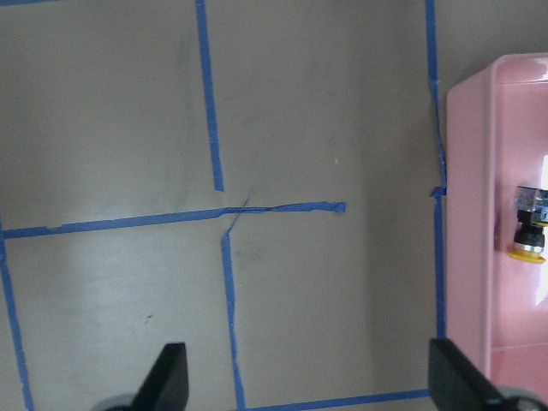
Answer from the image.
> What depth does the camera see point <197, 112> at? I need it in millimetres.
418 millimetres
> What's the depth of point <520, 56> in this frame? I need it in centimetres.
32.7 centimetres
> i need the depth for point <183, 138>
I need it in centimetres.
42.1 centimetres
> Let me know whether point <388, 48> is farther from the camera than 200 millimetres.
yes
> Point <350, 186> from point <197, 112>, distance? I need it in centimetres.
18.1 centimetres
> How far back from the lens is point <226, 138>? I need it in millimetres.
422 millimetres
